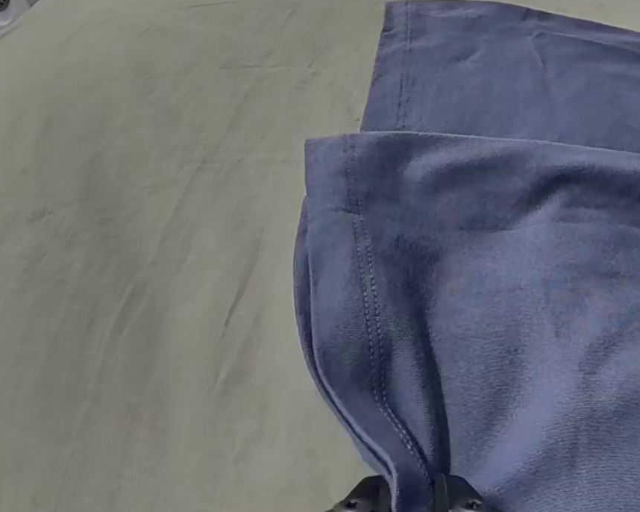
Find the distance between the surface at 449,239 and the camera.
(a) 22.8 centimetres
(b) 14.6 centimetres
(b)

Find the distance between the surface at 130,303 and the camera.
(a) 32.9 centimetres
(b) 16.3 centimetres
(b)

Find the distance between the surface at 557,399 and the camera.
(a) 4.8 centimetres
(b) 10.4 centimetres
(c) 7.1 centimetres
(b)

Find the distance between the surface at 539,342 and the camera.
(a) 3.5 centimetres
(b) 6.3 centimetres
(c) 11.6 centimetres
(c)

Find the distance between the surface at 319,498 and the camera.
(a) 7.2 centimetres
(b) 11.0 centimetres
(b)

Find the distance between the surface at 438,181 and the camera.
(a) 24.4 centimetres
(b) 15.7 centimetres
(b)

